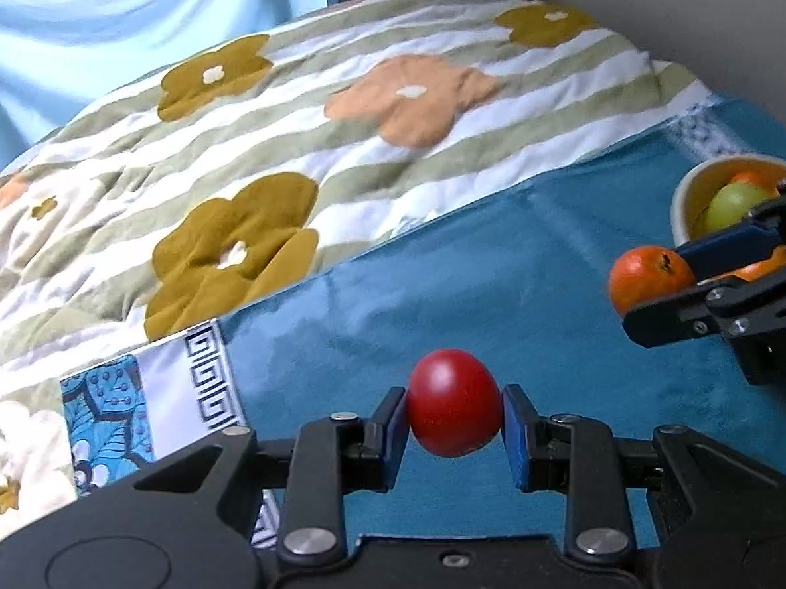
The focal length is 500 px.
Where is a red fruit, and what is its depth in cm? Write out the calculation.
Position in the image: (451, 394)
Edges: (435, 351), (469, 452)
Size in pixels = sqrt((469 - 435)^2 + (452 - 351)^2) = 107 px
Physical size: about 3.3 cm
Distance from the camera = focal length * physical size / size in pixels = 500 * 3.3 / 107 = 15.4 cm
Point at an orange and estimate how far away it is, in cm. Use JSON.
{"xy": [643, 274], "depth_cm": 18.4}
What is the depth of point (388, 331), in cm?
29.1
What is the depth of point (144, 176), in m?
0.732
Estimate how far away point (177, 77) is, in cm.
90.6
